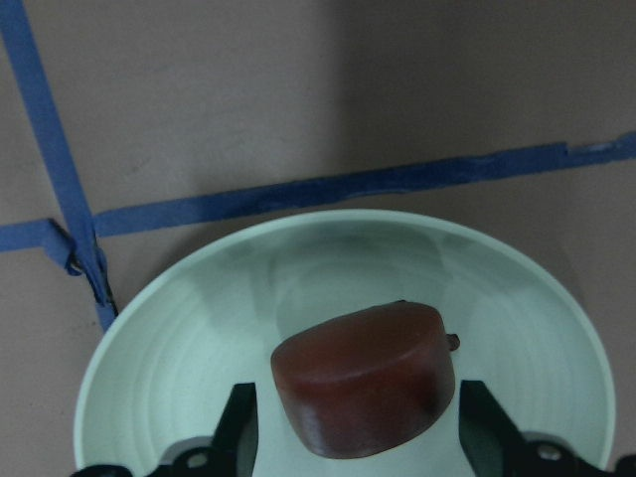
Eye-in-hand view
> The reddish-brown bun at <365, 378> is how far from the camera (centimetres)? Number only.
14.1
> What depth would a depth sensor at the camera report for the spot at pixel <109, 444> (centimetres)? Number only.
17.3
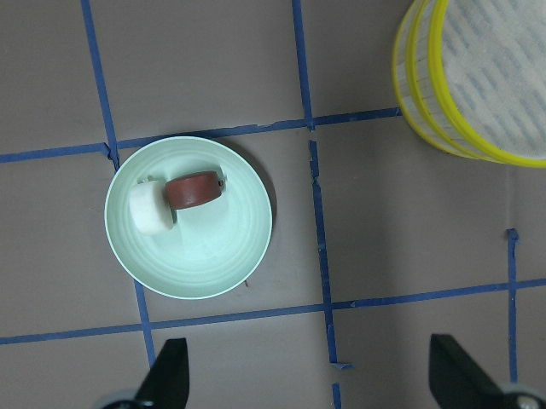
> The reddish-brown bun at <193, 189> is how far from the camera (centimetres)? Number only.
44.8
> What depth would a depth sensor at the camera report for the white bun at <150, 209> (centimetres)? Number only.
45.4
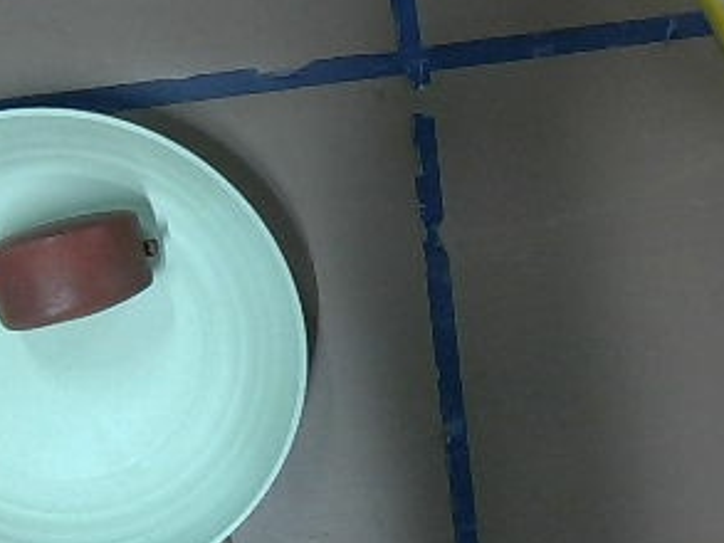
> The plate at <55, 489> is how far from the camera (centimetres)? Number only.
48.2
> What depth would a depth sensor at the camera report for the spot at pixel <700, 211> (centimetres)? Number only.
48.5
